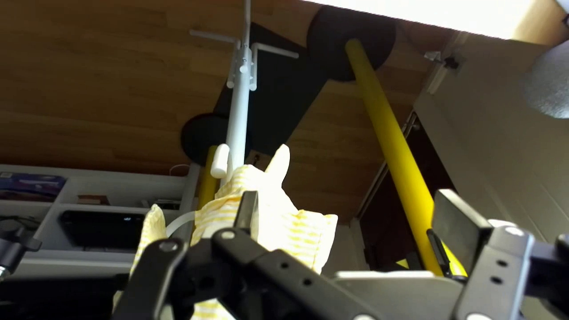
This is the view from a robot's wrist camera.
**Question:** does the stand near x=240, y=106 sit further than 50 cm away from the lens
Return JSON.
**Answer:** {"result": true}

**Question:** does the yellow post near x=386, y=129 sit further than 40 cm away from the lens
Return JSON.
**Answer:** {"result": true}

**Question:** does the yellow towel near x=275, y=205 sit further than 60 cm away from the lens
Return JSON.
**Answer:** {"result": false}

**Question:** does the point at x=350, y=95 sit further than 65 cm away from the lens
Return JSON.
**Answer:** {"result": true}

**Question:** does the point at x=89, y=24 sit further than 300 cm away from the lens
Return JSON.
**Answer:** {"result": false}

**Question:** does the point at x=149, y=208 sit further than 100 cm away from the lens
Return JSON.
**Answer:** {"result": true}

